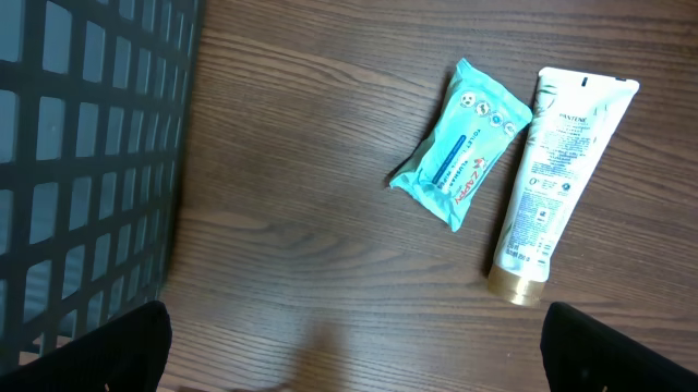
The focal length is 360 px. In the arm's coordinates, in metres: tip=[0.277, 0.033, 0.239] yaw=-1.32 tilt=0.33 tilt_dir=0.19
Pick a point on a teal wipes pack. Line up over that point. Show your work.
Teal wipes pack: at (485, 115)
Going straight down, the gripper lands at: (344, 199)
Gap right in the image ≈ 0.121 m
Gap up in the image ≈ 0.077 m
Image right, in the arm's axes = (cos(yaw), sin(yaw)) = (cos(-1.32), sin(-1.32)) = (0.248, -0.969)
Image up, in the arm's axes = (-sin(yaw), cos(yaw)) = (0.969, 0.248)
Move = gap right * image right + gap up * image up = 0.121 * (0.248, -0.969) + 0.077 * (0.969, 0.248) = (0.105, -0.098) m
Target = tip + move = (0.277, 0.033) + (0.105, -0.098) = (0.382, -0.065) m
Length of the move = sqrt(0.105^2 + (-0.098)^2) = 0.144 m
Lined up already (within 0.02 m)? 0.144 >= 0.02, so no
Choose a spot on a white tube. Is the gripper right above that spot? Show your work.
White tube: at (582, 99)
Going straight down, the gripper lands at: (344, 199)
Gap right in the image ≈ 0.214 m
Gap up in the image ≈ 0.095 m
Image right, in the arm's axes = (cos(yaw), sin(yaw)) = (cos(-1.32), sin(-1.32)) = (0.248, -0.969)
Image up, in the arm's axes = (-sin(yaw), cos(yaw)) = (0.969, 0.248)
Move = gap right * image right + gap up * image up = 0.214 * (0.248, -0.969) + 0.095 * (0.969, 0.248) = (0.145, -0.184) m
Target = tip + move = (0.277, 0.033) + (0.145, -0.184) = (0.422, -0.151) m
Length of the move = sqrt(0.145^2 + (-0.184)^2) = 0.234 m
Lined up (within 0.02 m)? 0.234 >= 0.02, so no
